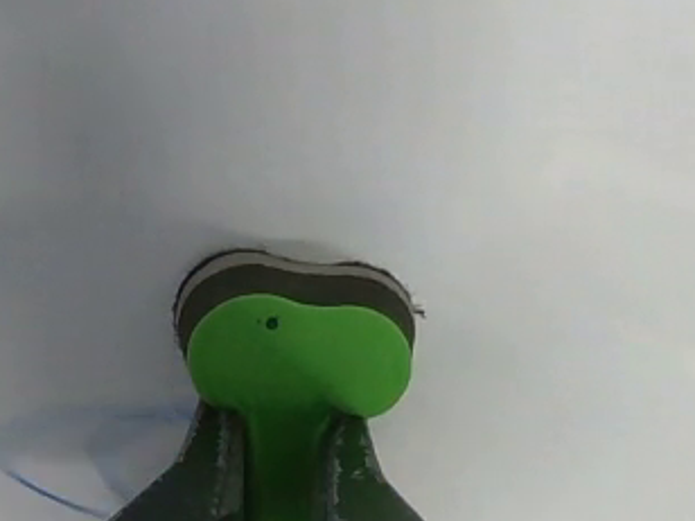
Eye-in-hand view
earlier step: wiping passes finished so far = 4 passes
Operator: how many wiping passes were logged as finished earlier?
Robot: 4 passes were logged as finished.
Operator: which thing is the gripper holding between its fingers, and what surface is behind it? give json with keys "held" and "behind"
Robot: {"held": "green eraser", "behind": "white surface"}
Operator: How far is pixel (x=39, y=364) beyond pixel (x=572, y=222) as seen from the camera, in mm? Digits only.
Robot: 22
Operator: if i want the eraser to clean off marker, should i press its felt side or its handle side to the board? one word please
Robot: felt
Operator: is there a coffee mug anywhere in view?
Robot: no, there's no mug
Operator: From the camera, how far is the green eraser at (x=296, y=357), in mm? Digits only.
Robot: 127
